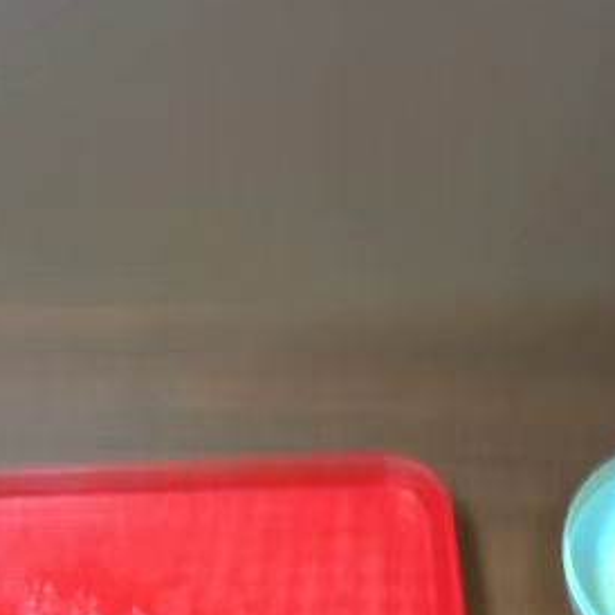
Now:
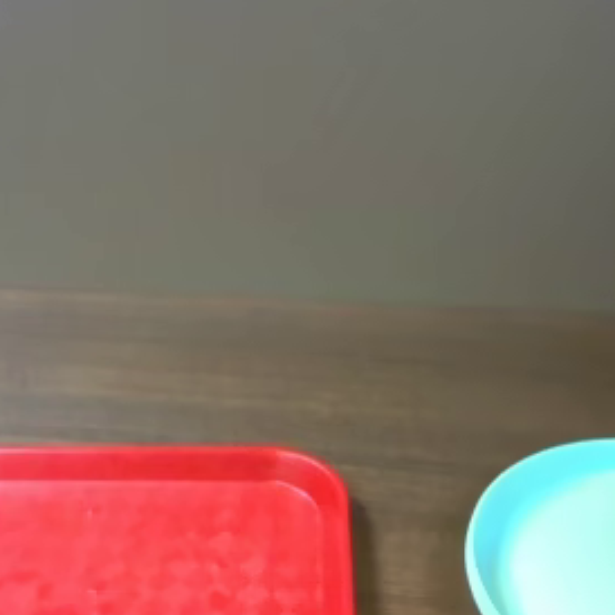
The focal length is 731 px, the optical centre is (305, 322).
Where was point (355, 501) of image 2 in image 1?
[458, 500]
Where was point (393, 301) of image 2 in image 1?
[481, 294]
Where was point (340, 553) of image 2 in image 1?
[448, 553]
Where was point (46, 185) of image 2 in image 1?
[150, 209]
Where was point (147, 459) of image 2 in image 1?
[269, 470]
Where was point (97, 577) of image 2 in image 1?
[239, 580]
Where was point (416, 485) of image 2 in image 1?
[513, 484]
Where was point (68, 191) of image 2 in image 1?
[170, 214]
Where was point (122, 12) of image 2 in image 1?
[208, 47]
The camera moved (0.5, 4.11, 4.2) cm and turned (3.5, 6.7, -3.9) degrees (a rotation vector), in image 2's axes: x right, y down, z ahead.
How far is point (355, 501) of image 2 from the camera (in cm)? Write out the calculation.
Same point in image 1: (458, 500)
Lens distortion: small
Corrected for the turn = (458, 500) rotated by (-3.5, -6.7, 3.9) degrees = (359, 552)
Disparity in y = 552 - 501 = 51 px
Pixels from centre = 552 - 322 = 230 px
Depth = (focal length × move down - pixels from centre × move ahead) / disparity = (731 × 4.11 - 230 × 4.2) / 51 = (3004.41 - 966) / 51 = 2038.41 / 51 = 40.0 cm
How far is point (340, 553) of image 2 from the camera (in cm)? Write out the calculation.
Same point in image 1: (448, 553)
Lens distortion: small
Corrected for the turn = (448, 553) rotated by (-3.5, -6.7, 3.9) degrees = (345, 606)
Disparity in y = 606 - 553 = 53 px
Pixels from centre = 606 - 322 = 284 px
Depth = (focal length × move down - pixels from centre × move ahead) / disparity = (731 × 4.11 - 284 × 4.2) / 53 = (3004.41 - 1192.8) / 53 = 1811.61 / 53 = 34.2 cm
